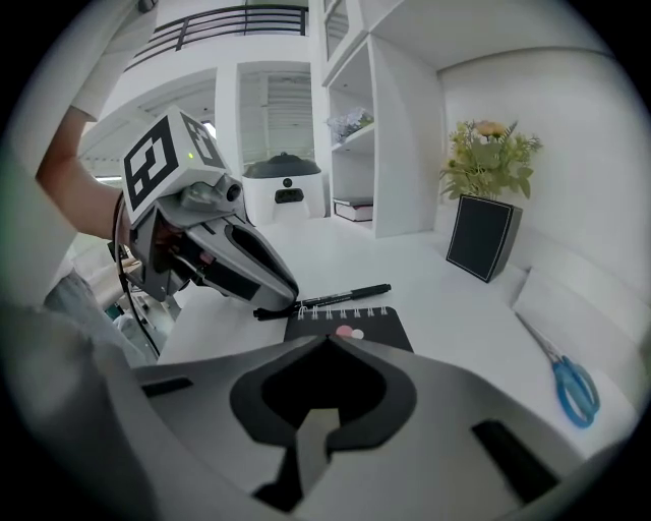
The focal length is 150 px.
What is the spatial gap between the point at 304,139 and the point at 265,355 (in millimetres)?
5065

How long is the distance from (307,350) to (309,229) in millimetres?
393

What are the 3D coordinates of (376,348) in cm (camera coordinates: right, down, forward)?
(2.8, 5.3, 8.3)

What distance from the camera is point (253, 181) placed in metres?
0.762

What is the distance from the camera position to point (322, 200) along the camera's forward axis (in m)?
0.974

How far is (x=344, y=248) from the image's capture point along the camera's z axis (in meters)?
0.307

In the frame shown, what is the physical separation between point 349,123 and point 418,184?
0.872 ft

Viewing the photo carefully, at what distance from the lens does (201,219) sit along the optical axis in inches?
3.76

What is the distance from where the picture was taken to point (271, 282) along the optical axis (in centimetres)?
11.9

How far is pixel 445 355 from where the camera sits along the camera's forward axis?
9.9 cm

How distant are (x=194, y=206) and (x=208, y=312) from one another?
0.128 metres

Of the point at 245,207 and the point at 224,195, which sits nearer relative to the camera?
the point at 224,195

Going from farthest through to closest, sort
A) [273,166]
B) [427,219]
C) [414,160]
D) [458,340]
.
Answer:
[273,166], [427,219], [414,160], [458,340]

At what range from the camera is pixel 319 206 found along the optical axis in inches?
37.53

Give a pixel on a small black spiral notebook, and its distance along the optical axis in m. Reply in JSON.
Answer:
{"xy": [358, 326], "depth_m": 0.132}

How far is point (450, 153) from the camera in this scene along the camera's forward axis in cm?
30.7

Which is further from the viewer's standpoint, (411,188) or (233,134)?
(233,134)

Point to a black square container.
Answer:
(483, 237)

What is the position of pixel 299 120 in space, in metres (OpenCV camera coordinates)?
(-0.673, -3.114, 2.688)
